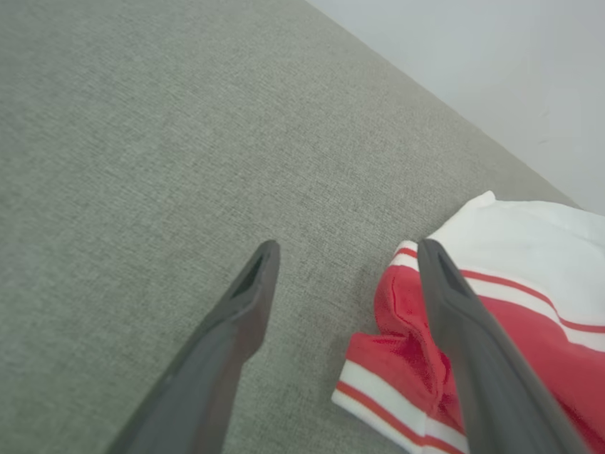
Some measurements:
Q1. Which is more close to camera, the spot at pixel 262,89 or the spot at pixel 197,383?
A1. Going with the spot at pixel 197,383.

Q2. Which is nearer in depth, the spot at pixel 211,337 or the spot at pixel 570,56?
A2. It's the spot at pixel 211,337.

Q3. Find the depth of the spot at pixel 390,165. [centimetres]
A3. Looks like 23.7 cm.

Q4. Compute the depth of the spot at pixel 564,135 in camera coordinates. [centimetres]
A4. It's roughly 52.1 cm from the lens.

